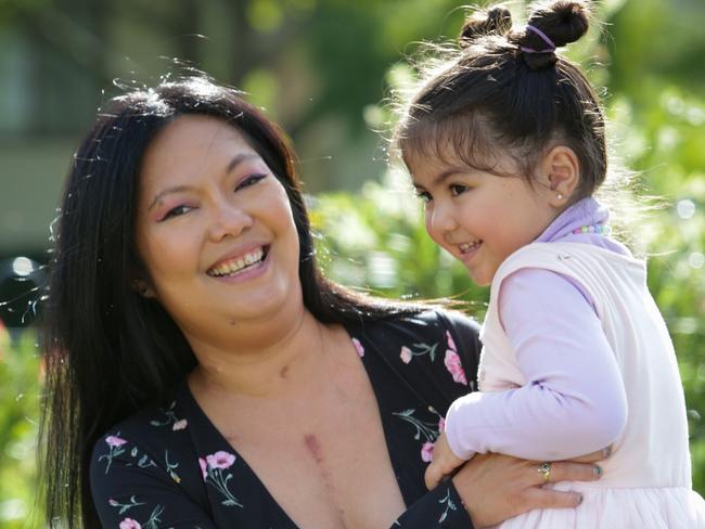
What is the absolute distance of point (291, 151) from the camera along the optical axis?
21.8ft

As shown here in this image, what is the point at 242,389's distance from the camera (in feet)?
20.8

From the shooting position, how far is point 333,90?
2908 cm

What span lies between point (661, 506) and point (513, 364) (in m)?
0.40

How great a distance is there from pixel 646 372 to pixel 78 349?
1.78m

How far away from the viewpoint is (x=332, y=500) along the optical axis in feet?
19.4

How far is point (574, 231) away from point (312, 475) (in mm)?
1185

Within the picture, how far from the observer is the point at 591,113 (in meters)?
5.23

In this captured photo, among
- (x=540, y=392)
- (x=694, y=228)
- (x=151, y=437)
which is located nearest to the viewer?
(x=540, y=392)

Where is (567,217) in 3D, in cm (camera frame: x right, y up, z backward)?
(42, 9, -512)

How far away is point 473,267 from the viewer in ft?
17.4

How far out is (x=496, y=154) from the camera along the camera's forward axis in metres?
5.08

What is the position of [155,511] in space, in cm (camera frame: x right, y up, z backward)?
(-43, -54, -570)

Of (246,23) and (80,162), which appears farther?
(246,23)

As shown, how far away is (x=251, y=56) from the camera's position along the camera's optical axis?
1388 inches

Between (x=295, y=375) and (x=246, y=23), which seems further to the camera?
(x=246, y=23)

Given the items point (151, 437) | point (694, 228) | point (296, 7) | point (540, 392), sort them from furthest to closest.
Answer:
point (296, 7), point (694, 228), point (151, 437), point (540, 392)

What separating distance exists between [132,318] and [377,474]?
0.80m

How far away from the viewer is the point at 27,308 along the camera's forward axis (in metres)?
6.77

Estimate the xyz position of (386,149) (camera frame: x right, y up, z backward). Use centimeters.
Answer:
(8, 26, -589)

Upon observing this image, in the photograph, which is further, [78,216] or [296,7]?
[296,7]

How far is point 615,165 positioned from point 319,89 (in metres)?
25.1

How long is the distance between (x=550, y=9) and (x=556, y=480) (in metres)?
0.97
